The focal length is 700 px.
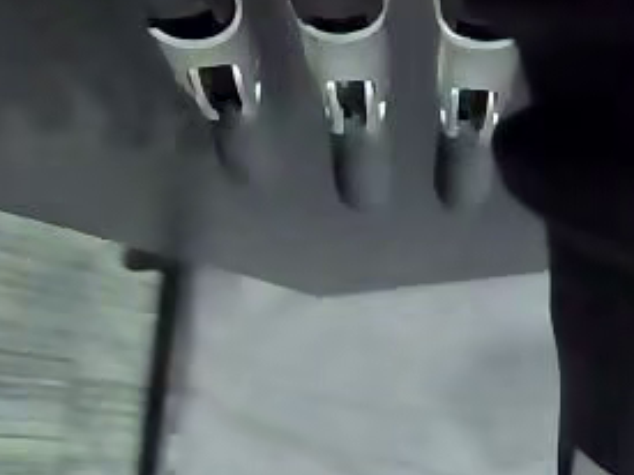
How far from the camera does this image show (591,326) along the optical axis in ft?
0.238

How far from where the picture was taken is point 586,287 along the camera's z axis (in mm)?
71

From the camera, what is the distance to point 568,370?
80 millimetres

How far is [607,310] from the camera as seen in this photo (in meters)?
0.069

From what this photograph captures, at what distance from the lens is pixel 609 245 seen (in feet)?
0.211

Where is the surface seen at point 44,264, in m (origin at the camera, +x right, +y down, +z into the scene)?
(-0.243, 0.028, 0.733)

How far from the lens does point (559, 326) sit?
0.081 meters

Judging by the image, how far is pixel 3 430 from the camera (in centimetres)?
69.5

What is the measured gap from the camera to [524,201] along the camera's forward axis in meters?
0.077

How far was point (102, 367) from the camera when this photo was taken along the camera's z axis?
710 mm
